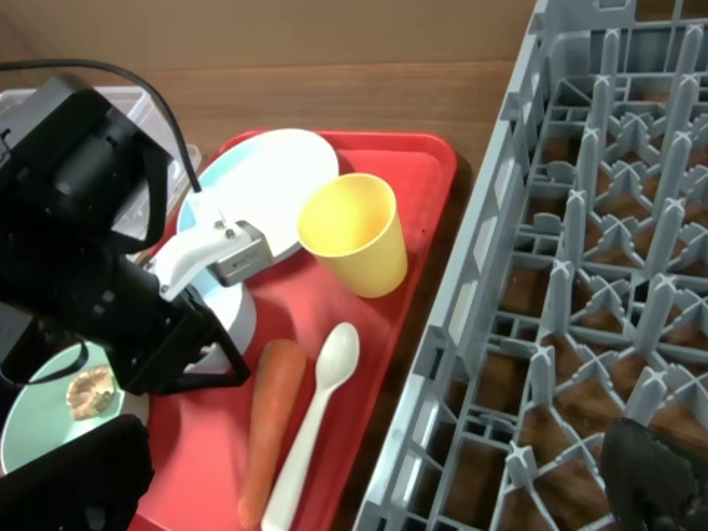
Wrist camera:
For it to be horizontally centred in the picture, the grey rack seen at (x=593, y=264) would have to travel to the left.
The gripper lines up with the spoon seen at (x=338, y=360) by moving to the left.
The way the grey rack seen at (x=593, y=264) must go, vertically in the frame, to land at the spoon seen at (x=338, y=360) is down.
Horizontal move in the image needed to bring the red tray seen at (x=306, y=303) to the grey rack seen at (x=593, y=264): right.
